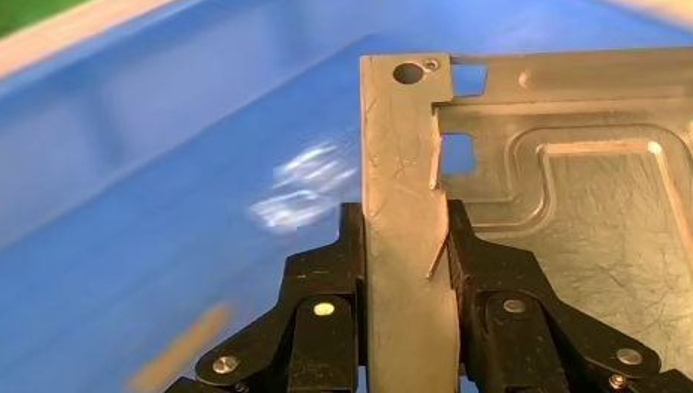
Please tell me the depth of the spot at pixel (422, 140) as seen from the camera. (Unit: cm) ~17.5 cm.
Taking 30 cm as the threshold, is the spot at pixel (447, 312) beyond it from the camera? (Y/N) N.
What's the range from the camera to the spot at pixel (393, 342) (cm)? ~14.3 cm.
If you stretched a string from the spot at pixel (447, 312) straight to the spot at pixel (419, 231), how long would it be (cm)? ~2.2 cm.
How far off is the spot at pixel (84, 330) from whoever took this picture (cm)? ~28.2 cm.
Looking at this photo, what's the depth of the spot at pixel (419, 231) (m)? ~0.159 m.
